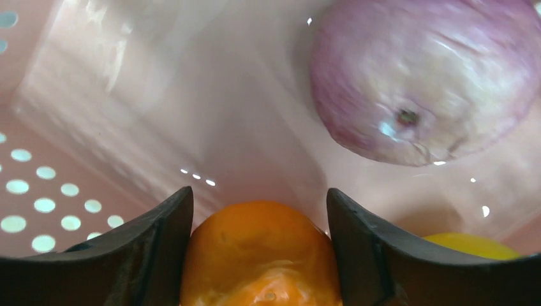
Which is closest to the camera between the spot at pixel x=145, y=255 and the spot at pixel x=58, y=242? spot at pixel x=145, y=255
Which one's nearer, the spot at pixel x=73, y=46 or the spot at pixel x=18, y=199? spot at pixel x=18, y=199
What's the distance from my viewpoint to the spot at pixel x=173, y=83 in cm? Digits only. 14.7
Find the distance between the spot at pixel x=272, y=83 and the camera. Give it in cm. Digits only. 14.3
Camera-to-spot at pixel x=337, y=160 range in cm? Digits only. 15.4
